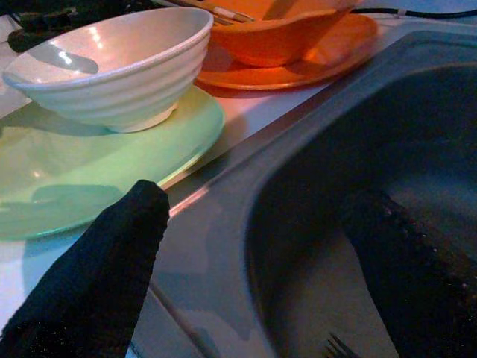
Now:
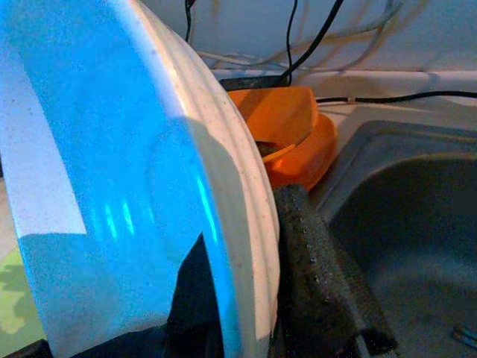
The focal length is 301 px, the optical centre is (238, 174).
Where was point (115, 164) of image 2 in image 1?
out of view
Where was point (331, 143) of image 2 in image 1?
[371, 42]
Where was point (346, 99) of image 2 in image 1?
[396, 11]
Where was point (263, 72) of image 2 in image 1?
out of view
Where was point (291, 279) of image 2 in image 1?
on the gripper
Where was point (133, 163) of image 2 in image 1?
out of view
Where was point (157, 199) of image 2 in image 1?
out of view
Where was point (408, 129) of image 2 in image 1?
[460, 38]
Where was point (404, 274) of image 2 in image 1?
[415, 199]
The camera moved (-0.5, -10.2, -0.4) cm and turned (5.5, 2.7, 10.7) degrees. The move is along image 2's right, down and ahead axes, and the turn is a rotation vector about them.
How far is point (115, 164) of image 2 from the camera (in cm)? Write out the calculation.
Match in image 1: out of view, so can't triangulate
Depth ≈ 16.5 cm
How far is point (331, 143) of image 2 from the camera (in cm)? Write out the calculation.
Match in image 1: (371, 42)
Lens distortion: small
Corrected for the turn = (371, 42) rotated by (-5.5, -2.7, -10.7) degrees = (327, 57)
Parallax in y = 57 − 143 = -86 px
Pixels from centre = 57 − 174 = -117 px
Depth = (focal length × move down − pixels from centre × move ahead) ÷ parallax = (301 × (-10.2) − (-117) × (-0.4)) ÷ (-86) = (-3070.2 − 46.8) ÷ (-86) = -3117 ÷ (-86) = 36.2 cm
